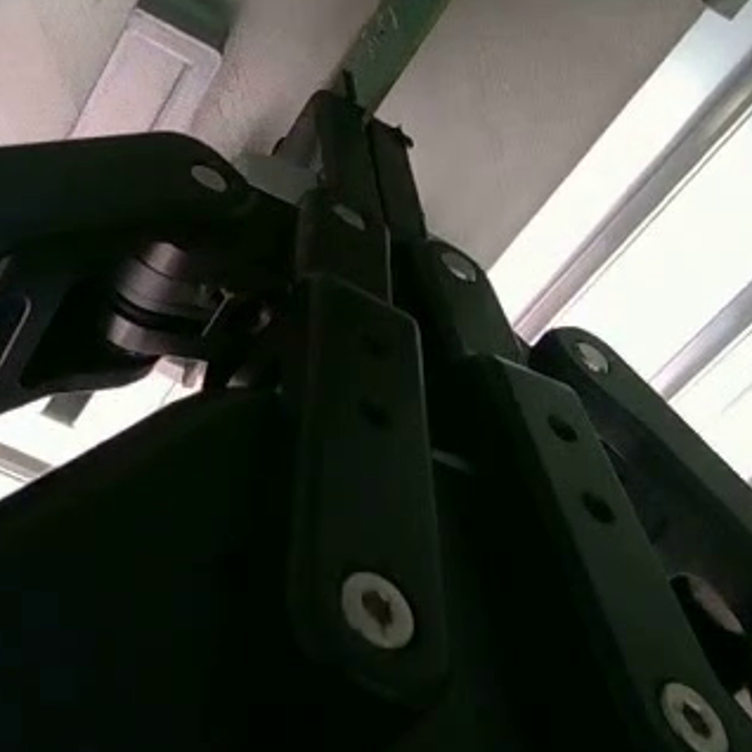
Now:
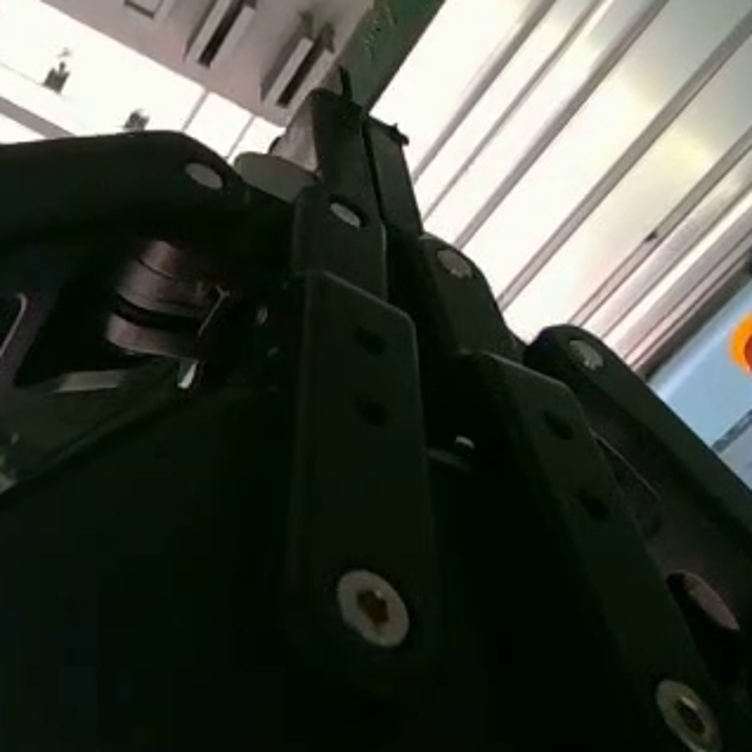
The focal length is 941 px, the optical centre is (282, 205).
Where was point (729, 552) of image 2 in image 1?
on the gripper
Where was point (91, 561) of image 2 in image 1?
on the gripper
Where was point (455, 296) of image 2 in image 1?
on the gripper
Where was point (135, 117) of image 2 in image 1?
hidden
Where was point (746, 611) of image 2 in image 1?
on the gripper
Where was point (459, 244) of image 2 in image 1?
hidden
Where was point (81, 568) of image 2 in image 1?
on the gripper
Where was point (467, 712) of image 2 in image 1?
on the gripper
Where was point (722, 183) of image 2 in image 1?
out of view
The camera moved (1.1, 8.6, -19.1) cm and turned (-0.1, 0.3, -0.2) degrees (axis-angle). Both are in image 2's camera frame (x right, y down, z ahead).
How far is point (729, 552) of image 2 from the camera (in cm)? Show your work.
Match in image 1: it moves with the camera, so can't triangulate
Estimated depth ≈ 10.1 cm
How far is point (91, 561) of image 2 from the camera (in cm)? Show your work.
Match in image 1: it moves with the camera, so can't triangulate
Estimated depth ≈ 6.7 cm
